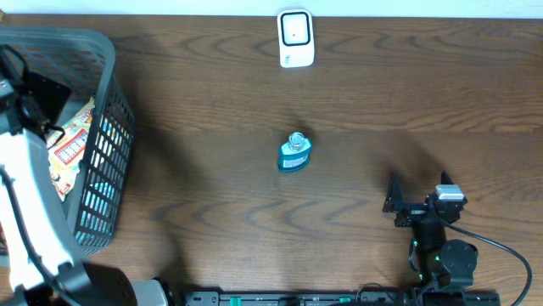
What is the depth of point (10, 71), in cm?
52.9
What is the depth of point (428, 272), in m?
0.66
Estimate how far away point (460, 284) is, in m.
0.58
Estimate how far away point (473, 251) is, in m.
0.60
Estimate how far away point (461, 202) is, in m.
0.71
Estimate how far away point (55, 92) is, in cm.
65.4
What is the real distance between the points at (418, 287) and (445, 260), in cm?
8.9
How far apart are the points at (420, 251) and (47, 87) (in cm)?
70.5
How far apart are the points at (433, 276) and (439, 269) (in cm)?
4.6
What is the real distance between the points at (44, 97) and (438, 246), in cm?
68.0
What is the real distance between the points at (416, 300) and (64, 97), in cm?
68.6
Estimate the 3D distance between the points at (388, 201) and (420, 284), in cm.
16.1
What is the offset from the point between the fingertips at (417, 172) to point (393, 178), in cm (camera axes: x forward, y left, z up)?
-1.7, 5.4, -1.1
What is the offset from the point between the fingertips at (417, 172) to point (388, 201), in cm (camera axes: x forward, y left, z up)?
-1.0, 6.1, -5.4
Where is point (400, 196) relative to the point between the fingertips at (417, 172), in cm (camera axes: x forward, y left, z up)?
-5.6, 5.4, -4.1
